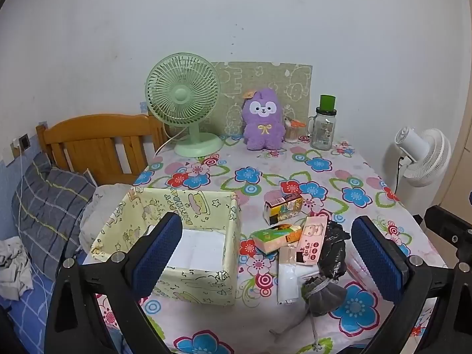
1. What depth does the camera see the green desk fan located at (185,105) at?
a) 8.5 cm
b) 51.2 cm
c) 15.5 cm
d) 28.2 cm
b
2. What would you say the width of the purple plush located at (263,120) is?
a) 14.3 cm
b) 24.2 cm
a
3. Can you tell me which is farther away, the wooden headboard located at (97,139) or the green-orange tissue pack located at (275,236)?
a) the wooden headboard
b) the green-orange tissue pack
a
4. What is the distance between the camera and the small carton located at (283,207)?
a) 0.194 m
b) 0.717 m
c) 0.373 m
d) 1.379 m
c
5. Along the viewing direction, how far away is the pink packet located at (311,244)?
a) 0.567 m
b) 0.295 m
b
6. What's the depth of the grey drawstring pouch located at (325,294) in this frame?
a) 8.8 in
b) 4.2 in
a
